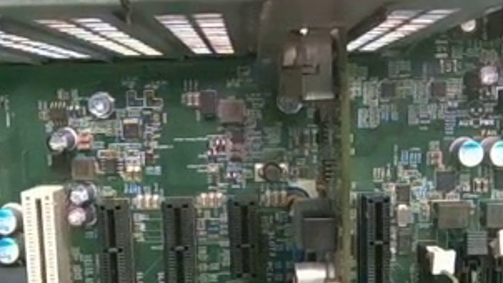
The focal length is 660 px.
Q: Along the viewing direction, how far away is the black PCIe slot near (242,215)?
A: 20.8 centimetres
